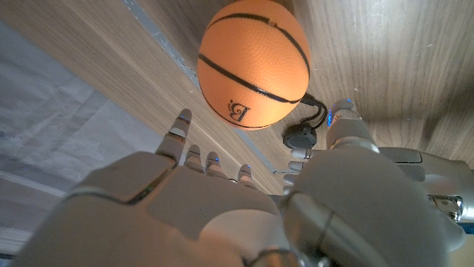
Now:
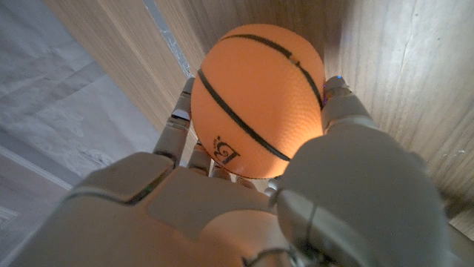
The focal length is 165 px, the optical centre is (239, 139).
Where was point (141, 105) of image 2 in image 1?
[146, 119]
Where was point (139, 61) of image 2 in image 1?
[137, 72]
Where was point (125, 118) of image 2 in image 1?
[135, 134]
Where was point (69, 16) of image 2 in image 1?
[66, 53]
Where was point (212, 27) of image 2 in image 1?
[196, 13]
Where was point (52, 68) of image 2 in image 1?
[63, 105]
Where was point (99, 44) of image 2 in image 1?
[98, 71]
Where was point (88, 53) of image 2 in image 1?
[88, 84]
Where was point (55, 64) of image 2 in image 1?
[64, 100]
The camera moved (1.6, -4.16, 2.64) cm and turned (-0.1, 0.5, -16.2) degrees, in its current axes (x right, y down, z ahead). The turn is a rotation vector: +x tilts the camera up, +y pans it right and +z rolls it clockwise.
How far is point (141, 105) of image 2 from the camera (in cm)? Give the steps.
In image 1: (146, 119)
Lens distortion: small
Corrected for the turn = (146, 119) rotated by (0.1, -0.5, 16.2) degrees = (153, 93)
Parallax in x = 153 - 141 = 12 px
Pixels from centre = 153 - 239 = -86 px
Depth = (focal length × move right - pixels from centre × move ahead) / parallax = (165 × 1.6 - (-86) × 2.64) / 12 = (264 - (-227.04)) / 12 = 491.04 / 12 = 40.9 cm
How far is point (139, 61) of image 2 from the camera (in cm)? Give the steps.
In image 1: (137, 72)
Lens distortion: small, but non-square pixels can throw off triangulation
Depth by eye ≈ 27.8 cm
